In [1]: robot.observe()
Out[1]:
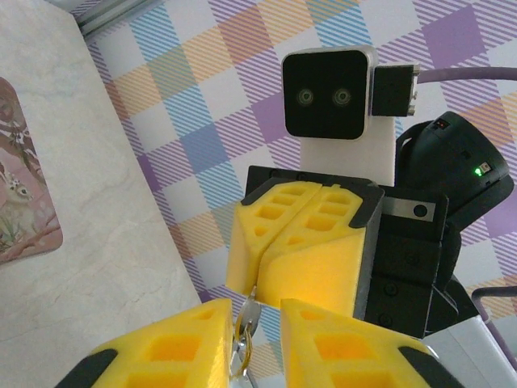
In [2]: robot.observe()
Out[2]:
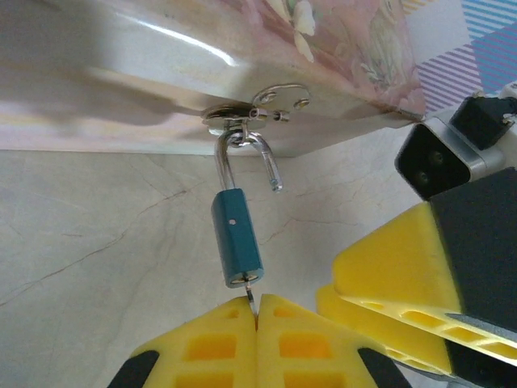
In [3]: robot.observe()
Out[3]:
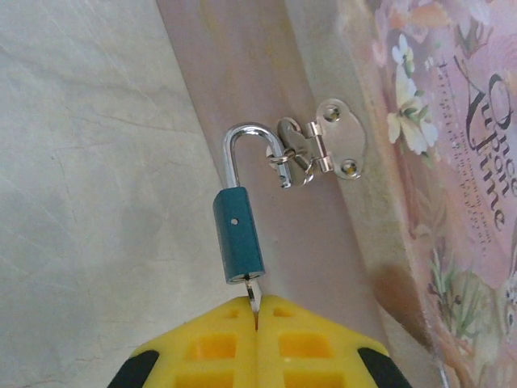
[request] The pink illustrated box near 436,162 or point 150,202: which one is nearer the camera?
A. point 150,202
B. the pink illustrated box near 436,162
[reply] B.
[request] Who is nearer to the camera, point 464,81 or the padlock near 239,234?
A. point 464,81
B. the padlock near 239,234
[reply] B.
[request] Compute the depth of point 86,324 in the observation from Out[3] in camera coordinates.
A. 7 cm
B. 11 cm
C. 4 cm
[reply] B.
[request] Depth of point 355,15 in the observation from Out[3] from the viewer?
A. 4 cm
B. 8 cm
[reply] B.
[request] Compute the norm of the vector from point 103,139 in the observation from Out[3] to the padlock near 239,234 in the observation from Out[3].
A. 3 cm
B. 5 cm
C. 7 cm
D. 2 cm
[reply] C.
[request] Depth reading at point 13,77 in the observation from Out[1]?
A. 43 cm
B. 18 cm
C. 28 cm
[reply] A.
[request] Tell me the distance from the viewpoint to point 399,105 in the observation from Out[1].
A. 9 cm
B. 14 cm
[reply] B.
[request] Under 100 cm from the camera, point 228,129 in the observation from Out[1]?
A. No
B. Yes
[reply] B.
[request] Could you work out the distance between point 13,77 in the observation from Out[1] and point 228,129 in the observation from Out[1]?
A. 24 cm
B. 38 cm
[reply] B.
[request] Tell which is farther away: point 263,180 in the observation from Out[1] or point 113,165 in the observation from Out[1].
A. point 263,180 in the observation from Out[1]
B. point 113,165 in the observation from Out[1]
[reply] B.
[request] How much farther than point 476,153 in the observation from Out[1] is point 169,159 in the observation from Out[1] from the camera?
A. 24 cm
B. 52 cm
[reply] B.
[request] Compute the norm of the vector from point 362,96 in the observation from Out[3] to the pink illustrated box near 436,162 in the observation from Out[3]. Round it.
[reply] 4 cm
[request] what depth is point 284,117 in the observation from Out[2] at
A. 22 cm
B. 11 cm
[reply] B.
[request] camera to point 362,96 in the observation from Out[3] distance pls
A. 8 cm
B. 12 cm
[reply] A.
